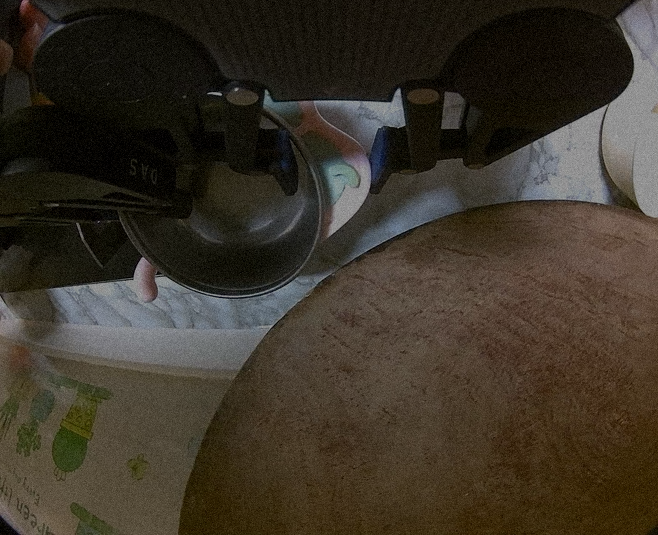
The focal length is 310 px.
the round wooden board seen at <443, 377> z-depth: 122 millimetres
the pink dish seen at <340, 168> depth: 138 millimetres
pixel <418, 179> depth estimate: 222 millimetres
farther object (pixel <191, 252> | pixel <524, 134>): Pixel <191, 252>
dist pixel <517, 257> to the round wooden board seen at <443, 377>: 98 millimetres
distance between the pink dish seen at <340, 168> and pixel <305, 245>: 48 millimetres
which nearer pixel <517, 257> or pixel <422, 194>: Pixel <517, 257>
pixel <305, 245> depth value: 166 millimetres
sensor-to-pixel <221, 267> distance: 183 millimetres
